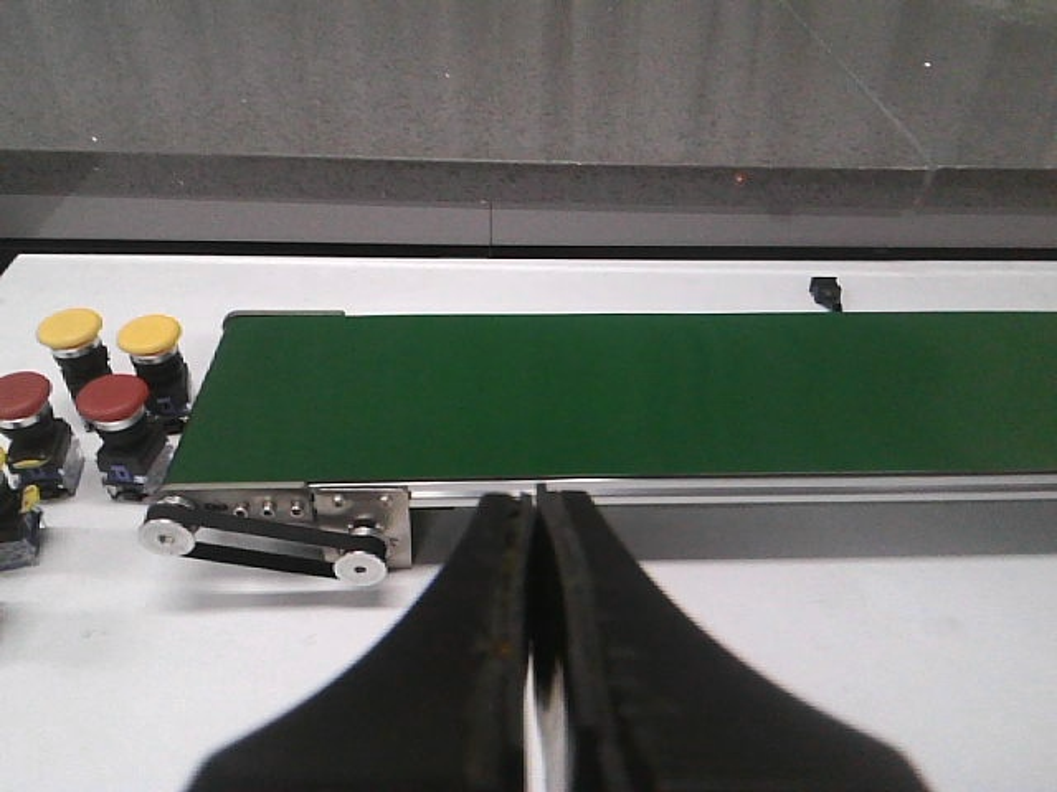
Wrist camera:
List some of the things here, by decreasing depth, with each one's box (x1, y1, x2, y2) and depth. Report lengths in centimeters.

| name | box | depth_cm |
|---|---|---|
| small black object | [809, 277, 842, 312] | 68.5 |
| small black object | [130, 350, 190, 434] | 52.8 |
| small black object | [55, 343, 112, 399] | 52.4 |
| small black object | [3, 408, 83, 500] | 48.3 |
| green board | [168, 314, 1057, 485] | 48.0 |
| small black object | [0, 470, 41, 571] | 45.2 |
| small black object | [192, 495, 533, 792] | 6.6 |

